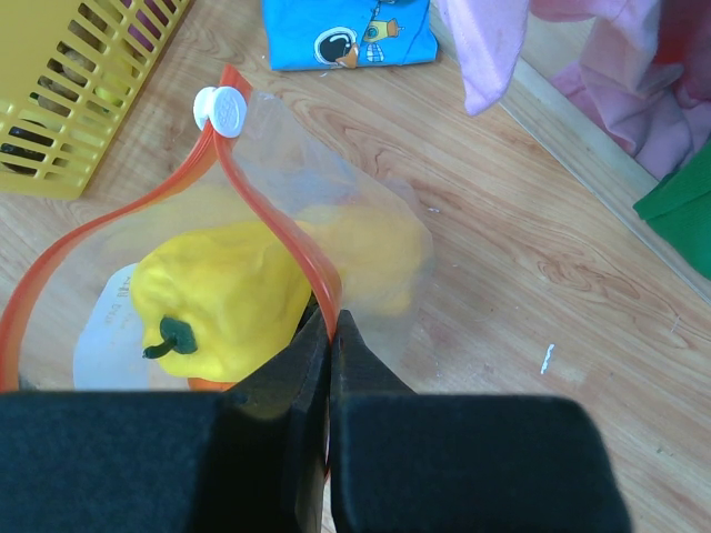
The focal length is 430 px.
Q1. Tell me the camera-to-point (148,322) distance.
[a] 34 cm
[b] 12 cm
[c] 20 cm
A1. c

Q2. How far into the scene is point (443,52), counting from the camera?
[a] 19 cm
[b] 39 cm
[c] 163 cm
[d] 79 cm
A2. b

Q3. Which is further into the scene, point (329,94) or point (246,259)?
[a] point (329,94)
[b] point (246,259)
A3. a

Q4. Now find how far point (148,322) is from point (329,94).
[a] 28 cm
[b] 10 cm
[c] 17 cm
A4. a

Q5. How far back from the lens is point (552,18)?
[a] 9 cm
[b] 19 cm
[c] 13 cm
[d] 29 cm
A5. b

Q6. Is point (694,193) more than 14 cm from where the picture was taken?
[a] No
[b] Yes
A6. b

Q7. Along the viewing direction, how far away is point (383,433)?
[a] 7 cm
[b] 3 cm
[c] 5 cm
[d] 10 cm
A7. b

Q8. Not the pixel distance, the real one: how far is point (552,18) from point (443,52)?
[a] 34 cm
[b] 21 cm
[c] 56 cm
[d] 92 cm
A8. b

